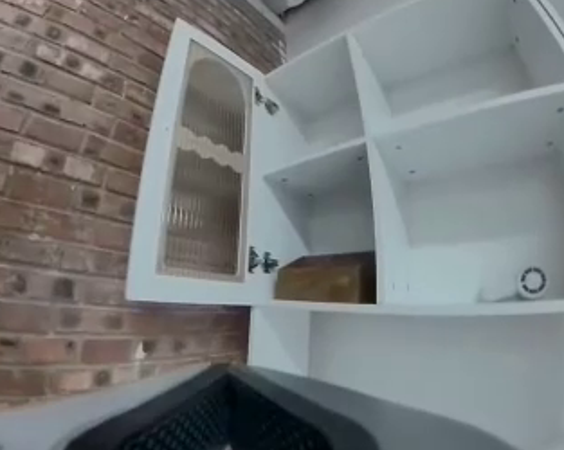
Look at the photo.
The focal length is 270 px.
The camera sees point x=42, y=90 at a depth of 38.0 cm.
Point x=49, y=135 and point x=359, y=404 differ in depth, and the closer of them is point x=359, y=404.
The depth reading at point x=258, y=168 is 66.6 cm.
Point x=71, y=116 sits 43.0 cm from the camera.
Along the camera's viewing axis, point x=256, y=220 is 63.2 cm out.
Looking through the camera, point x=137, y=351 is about 48.5 cm away.
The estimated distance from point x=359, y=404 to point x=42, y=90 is 66.2 cm.
